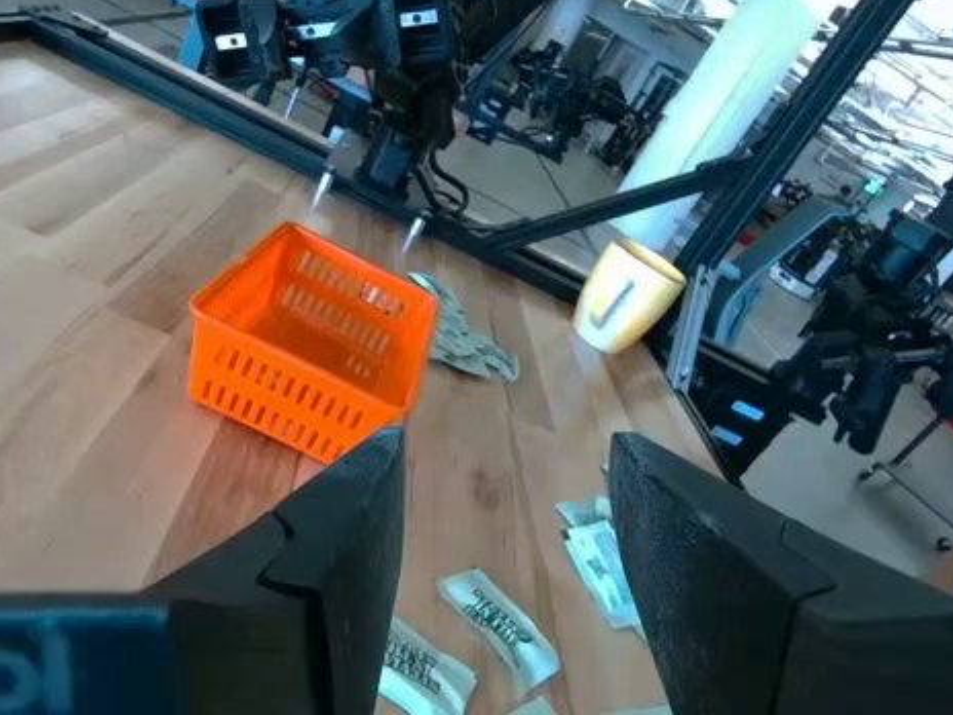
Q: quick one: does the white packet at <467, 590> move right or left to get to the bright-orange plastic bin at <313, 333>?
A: left
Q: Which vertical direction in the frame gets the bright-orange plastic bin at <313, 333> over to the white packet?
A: down
